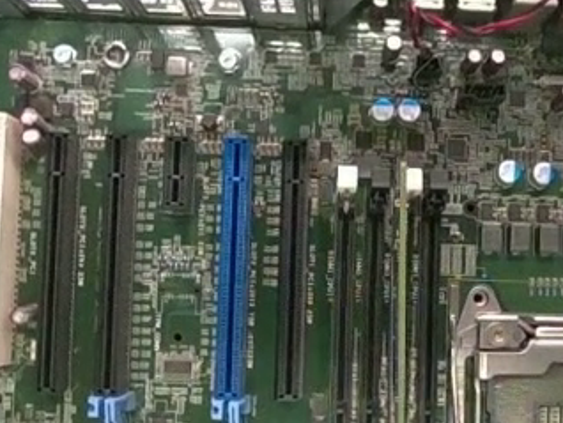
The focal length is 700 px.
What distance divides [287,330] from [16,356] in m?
0.10

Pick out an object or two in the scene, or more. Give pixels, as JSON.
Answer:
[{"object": "ram", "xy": [402, 365]}]

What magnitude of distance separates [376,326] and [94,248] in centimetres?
10.3

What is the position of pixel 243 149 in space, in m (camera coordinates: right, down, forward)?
(-0.012, -0.021, 0.244)

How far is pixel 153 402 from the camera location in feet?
0.81

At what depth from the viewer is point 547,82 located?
0.809 feet

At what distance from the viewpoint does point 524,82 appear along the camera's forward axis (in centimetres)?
25.1

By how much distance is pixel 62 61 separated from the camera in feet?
0.86

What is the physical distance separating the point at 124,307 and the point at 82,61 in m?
0.09

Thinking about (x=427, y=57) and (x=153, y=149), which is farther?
(x=153, y=149)

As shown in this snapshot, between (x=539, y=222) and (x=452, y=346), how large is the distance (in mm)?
55

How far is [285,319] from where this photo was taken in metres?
0.24

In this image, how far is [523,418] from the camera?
0.766 feet

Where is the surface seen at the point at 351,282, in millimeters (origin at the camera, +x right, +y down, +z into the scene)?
(25, 25, 245)

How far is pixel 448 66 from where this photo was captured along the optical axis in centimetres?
25.3

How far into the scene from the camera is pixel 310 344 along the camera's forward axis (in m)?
0.24
